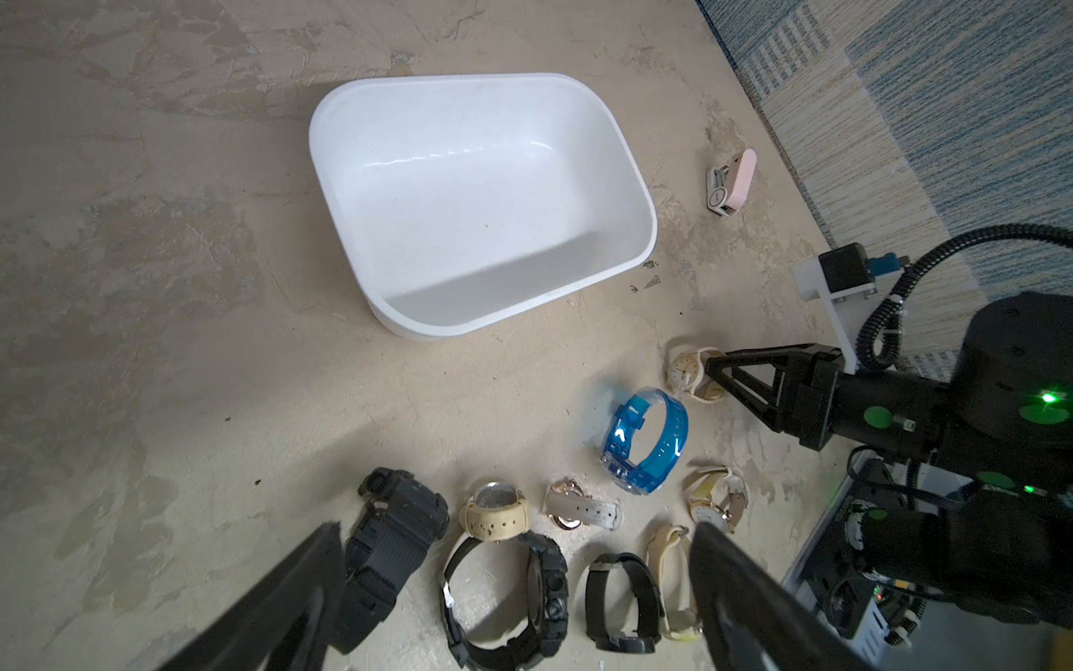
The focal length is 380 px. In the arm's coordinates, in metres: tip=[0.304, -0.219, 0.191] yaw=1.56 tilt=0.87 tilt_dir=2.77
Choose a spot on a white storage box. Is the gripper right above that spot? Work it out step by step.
White storage box: pixel (476, 203)
Spot straight below the gripper: (430, 499)
Gap right in the picture ≈ 0.031 m
Gap up in the picture ≈ 0.209 m
Picture right, in the arm's axes = (cos(yaw), sin(yaw)) = (cos(1.56), sin(1.56)) = (0.011, 1.000)
Picture up, in the arm's axes = (-sin(yaw), cos(yaw)) = (-1.000, 0.011)
Move = gap right × picture right + gap up × picture up = 0.031 × (0.011, 1.000) + 0.209 × (-1.000, 0.011) = (-0.209, 0.033) m
New position = tip + move = (0.304, -0.219) + (-0.209, 0.033) = (0.095, -0.186) m
Distance to move = √((-0.209)² + 0.033²) = 0.212 m
Lined up (within 0.02 m)? 0.212 ≥ 0.02, so no
